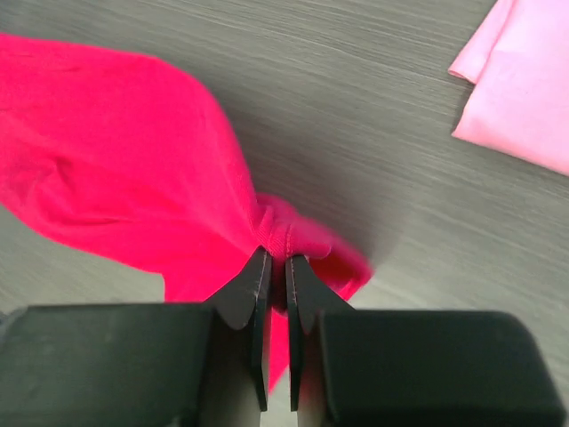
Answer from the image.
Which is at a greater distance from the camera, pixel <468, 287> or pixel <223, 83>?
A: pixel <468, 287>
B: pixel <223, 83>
B: pixel <223, 83>
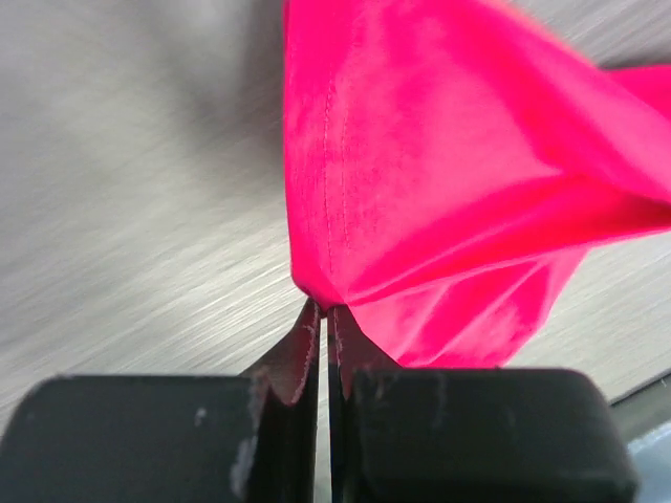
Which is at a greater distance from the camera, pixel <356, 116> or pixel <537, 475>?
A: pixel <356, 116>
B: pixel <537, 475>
A: pixel <356, 116>
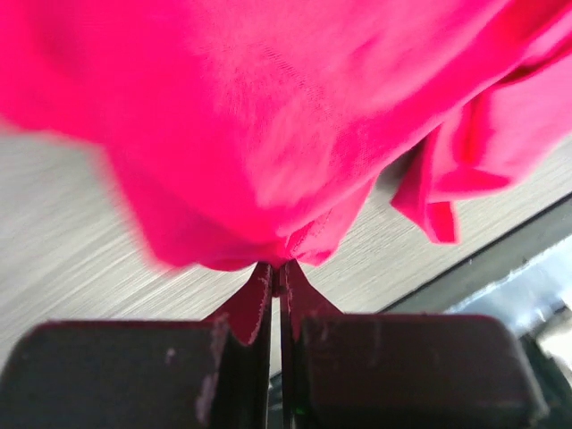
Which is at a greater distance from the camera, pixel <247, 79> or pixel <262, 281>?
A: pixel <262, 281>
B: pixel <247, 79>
B: pixel <247, 79>
